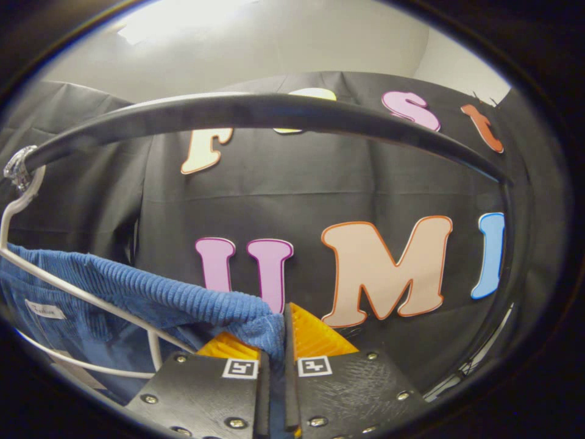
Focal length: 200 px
- the spot at (175, 188) or the spot at (267, 239) in front: the spot at (267, 239)
- farther from camera (the spot at (198, 196) vs the spot at (363, 160)): the spot at (198, 196)
- measured distance the spot at (267, 239) to the spot at (198, 196): 10.8 in
